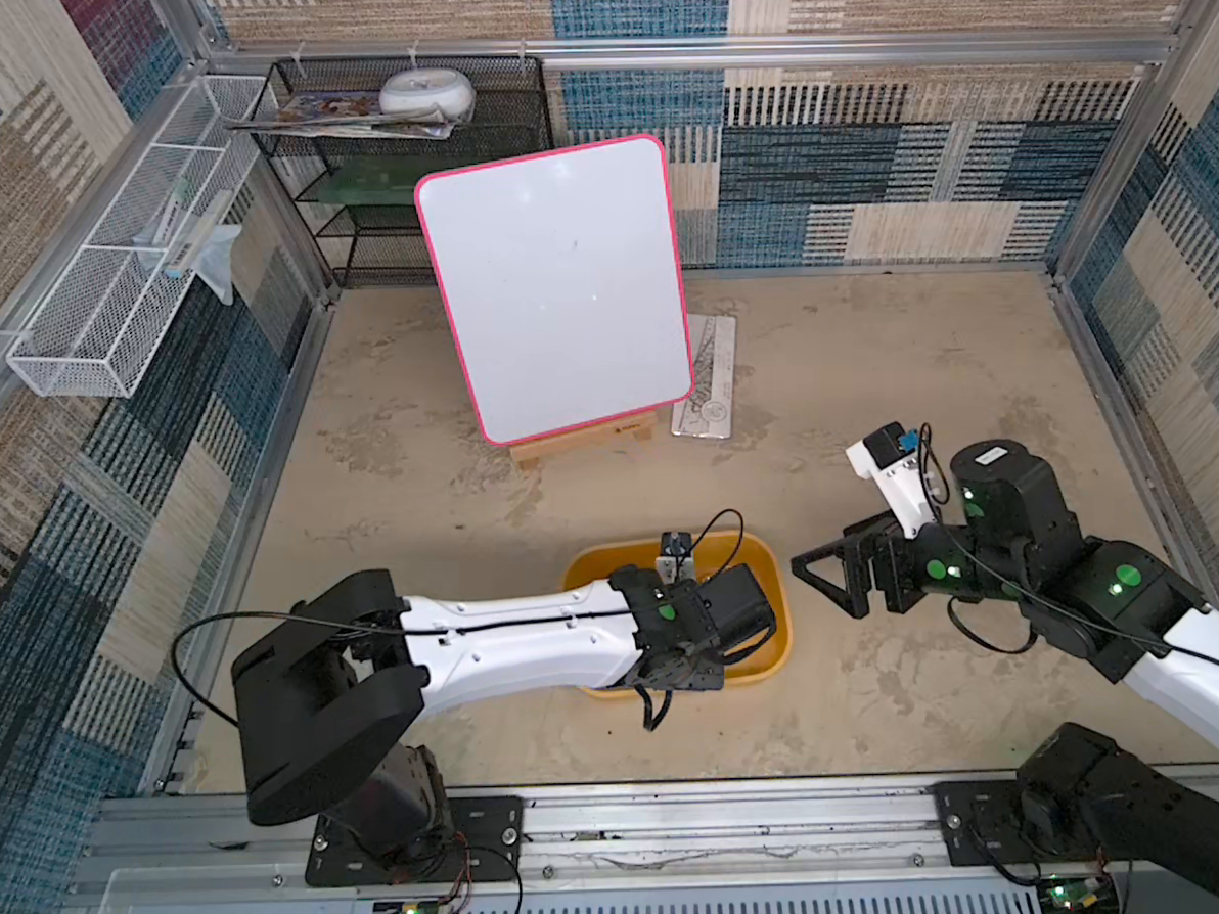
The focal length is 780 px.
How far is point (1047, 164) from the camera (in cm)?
112.3
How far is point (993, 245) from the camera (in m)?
1.239
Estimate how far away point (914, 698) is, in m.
0.833
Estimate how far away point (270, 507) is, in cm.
98.5
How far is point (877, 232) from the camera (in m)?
1.222
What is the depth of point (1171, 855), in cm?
57.7
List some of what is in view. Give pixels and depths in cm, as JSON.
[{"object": "white ruler package", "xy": [706, 411], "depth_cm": 105.6}, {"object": "black wire shelf rack", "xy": [352, 139], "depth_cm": 81.5}, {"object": "magazine on shelf", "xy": [310, 116], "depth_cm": 92.5}, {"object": "white round device", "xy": [440, 93], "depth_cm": 90.1}, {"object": "pink framed whiteboard", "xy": [571, 258], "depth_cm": 89.4}]
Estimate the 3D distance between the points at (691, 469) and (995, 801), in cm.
48.4
